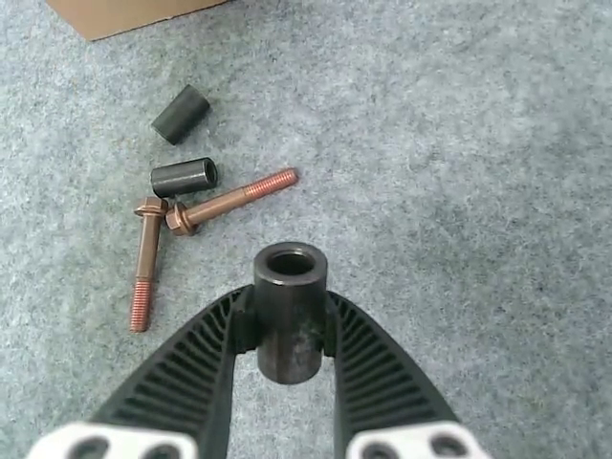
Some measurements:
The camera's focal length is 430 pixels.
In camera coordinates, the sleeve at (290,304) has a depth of 10.9 cm.
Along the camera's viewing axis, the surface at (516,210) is 21.1 cm out.
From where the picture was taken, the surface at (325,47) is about 26.4 cm away.
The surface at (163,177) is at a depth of 24.4 cm.
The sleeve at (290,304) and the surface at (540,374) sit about 13.9 cm from each other.
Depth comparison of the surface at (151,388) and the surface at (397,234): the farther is the surface at (397,234).
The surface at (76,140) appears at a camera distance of 29.0 cm.
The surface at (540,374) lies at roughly 18.9 cm from the camera.
